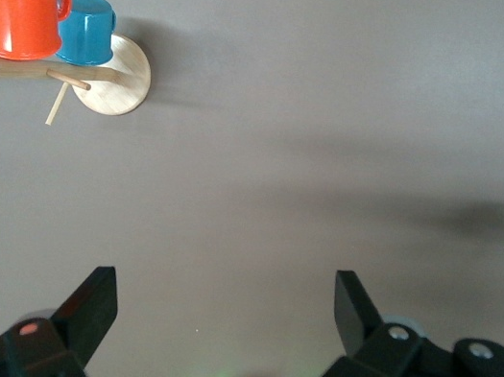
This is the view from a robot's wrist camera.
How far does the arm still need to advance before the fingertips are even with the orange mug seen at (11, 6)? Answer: 16 cm
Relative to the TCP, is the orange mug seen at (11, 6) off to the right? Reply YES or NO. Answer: NO
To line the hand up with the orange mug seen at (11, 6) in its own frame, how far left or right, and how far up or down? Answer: left: 19 cm / up: 17 cm
